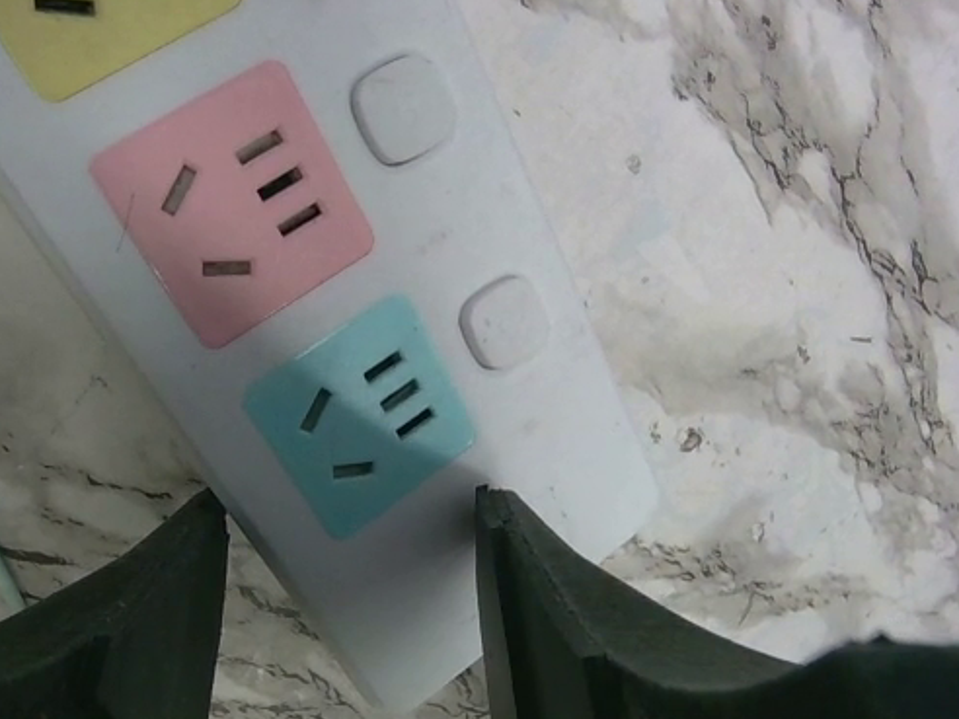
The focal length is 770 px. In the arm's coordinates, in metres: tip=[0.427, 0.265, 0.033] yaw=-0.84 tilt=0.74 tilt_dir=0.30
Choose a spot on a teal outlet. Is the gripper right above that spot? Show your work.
Teal outlet: at (363, 414)
Where the gripper would land: (364, 508)
Offset right in the image ≈ -0.004 m
Offset up in the image ≈ 0.022 m
Image right, in the arm's axes = (cos(yaw), sin(yaw)) = (cos(-0.84), sin(-0.84)) = (0.667, -0.745)
Image up, in the arm's axes = (-sin(yaw), cos(yaw)) = (0.745, 0.667)
Move = offset right * image right + offset up * image up = -0.004 * (0.667, -0.745) + 0.022 * (0.745, 0.667) = (0.014, 0.018) m
Goal = tip + move = (0.427, 0.265) + (0.014, 0.018) = (0.441, 0.283) m
Length of the move = sqrt(0.014^2 + 0.018^2) = 0.023 m
Lined up (within 0.02 m)? 0.023 >= 0.02, so no
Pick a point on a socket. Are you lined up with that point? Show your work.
Socket: at (229, 193)
Where the gripper would land: (364, 508)
Offset right in the image ≈ -0.025 m
Offset up in the image ≈ 0.059 m
Image right, in the arm's axes = (cos(yaw), sin(yaw)) = (cos(-0.84), sin(-0.84)) = (0.667, -0.745)
Image up, in the arm's axes = (-sin(yaw), cos(yaw)) = (0.745, 0.667)
Move = offset right * image right + offset up * image up = -0.025 * (0.667, -0.745) + 0.059 * (0.745, 0.667) = (0.027, 0.058) m
Goal = tip + move = (0.427, 0.265) + (0.027, 0.058) = (0.454, 0.323) m
Length of the move = sqrt(0.027^2 + 0.058^2) = 0.064 m
Lined up (within 0.02 m)? 0.064 >= 0.02, so no
